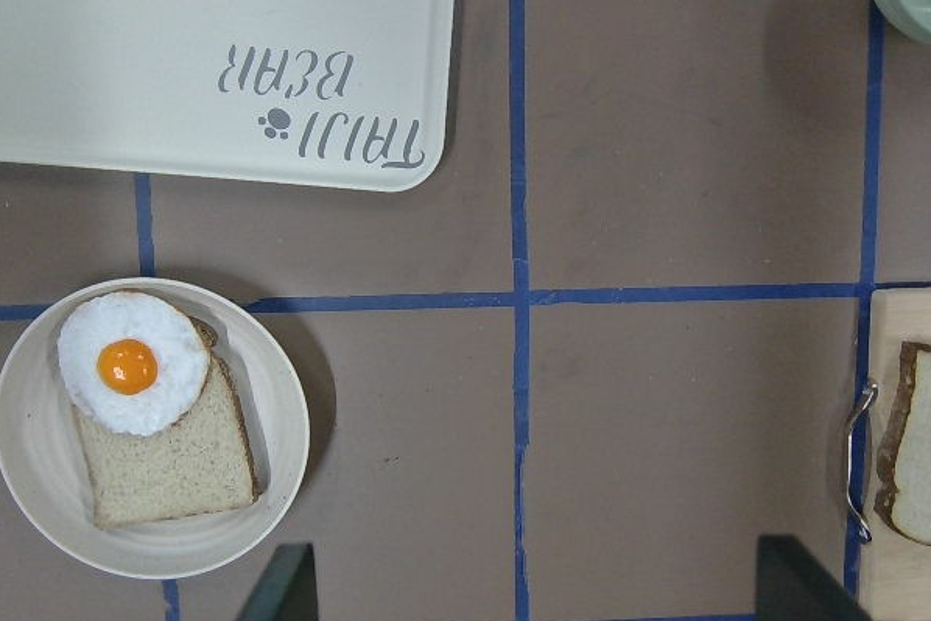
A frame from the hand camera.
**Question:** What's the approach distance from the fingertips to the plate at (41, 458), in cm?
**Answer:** Around 30.7 centimetres forward.

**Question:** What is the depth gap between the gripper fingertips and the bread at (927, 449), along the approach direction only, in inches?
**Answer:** Roughly 12.5 inches ahead of the tips.

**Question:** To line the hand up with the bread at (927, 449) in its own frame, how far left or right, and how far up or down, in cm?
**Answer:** You'd move 28.7 centimetres right and 8.1 centimetres down.

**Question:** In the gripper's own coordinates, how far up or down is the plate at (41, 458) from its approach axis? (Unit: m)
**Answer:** You'd move 0.085 metres down.

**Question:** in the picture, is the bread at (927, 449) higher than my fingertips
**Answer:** Yes.

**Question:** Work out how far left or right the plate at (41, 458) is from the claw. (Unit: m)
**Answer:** That's 0.301 metres left.

